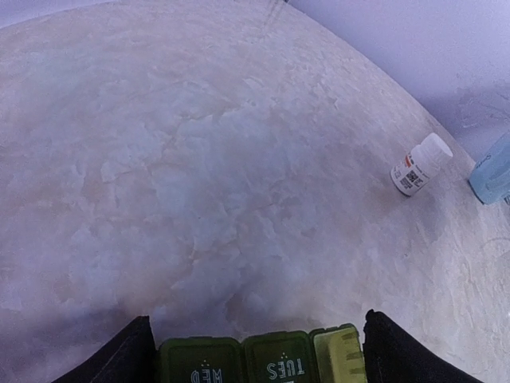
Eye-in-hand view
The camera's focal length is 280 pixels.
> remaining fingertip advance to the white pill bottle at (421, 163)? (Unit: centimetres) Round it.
around 14 cm
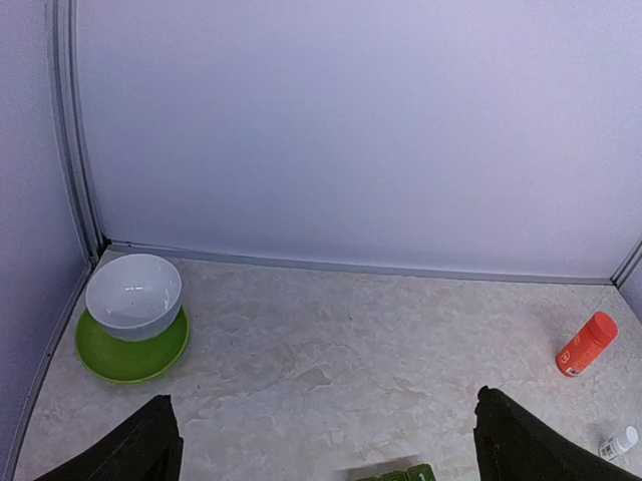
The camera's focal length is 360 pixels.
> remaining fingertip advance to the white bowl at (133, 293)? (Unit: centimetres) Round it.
around 28 cm
